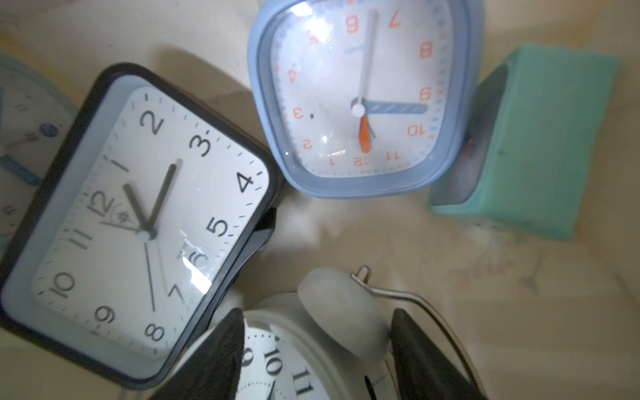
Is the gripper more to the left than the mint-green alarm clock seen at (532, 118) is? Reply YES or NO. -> YES.
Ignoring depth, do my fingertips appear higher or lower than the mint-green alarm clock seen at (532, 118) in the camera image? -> Lower.
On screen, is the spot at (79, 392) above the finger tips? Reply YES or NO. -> NO.
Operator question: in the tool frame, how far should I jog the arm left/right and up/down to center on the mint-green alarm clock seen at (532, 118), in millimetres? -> right 73, up 76
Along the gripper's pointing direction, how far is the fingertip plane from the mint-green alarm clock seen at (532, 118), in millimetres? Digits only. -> 18
